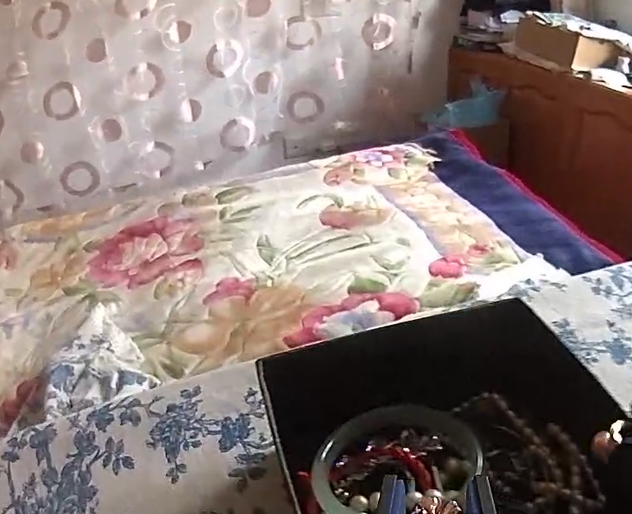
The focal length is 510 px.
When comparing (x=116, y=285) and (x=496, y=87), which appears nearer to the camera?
(x=116, y=285)

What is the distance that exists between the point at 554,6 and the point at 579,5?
107 millimetres

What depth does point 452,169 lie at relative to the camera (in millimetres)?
1289

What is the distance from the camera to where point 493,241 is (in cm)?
96.6

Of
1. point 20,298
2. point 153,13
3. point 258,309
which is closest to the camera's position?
point 258,309

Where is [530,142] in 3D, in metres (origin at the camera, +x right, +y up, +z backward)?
(0.758, 0.449, -1.720)

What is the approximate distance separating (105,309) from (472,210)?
789mm

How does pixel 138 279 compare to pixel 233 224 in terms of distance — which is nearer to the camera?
pixel 138 279

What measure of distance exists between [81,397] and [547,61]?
67.68 inches

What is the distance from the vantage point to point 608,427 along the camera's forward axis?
0.538ft

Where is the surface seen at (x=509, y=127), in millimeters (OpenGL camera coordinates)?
(706, 520, -1805)

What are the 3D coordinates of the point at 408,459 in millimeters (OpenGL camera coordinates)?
(36, -82, -191)

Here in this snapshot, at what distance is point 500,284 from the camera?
781 millimetres

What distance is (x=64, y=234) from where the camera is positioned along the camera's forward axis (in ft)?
3.87

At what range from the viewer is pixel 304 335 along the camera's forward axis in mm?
736

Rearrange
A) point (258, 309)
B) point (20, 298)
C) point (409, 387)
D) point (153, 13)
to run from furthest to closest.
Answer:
point (153, 13), point (20, 298), point (258, 309), point (409, 387)

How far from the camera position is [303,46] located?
191.4 cm

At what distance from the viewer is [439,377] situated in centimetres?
22.3

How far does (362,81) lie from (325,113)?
201 millimetres

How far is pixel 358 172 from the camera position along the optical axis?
130.8cm

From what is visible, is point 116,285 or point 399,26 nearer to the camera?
point 116,285

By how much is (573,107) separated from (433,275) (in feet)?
3.43

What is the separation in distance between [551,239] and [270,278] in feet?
1.84
